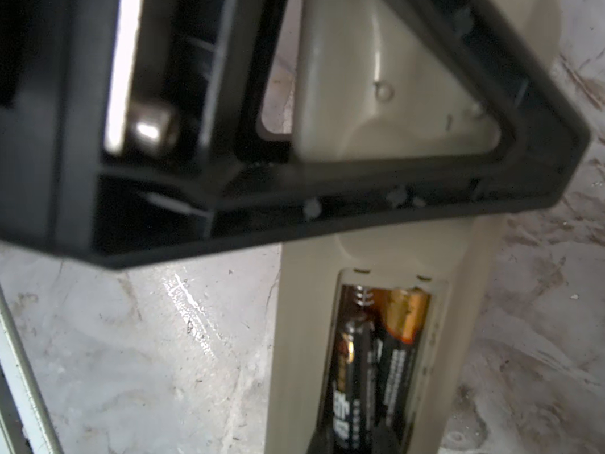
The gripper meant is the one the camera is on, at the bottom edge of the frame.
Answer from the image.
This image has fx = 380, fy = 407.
**Give the distance from the end effector fingertips to the remote control located at [306, 363]. Give it in cm. Digits only.**
2.3

